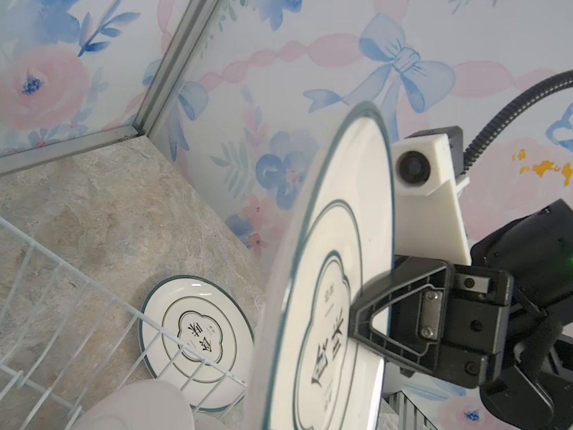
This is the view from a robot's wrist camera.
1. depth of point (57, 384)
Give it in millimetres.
about 307 millimetres
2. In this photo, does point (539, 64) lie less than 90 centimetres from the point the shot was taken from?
yep
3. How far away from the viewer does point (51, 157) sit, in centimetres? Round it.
about 47 centimetres
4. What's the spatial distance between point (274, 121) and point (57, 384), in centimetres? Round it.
about 48 centimetres
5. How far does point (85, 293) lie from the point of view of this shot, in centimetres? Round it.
about 38 centimetres
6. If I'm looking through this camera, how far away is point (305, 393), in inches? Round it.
about 5 inches
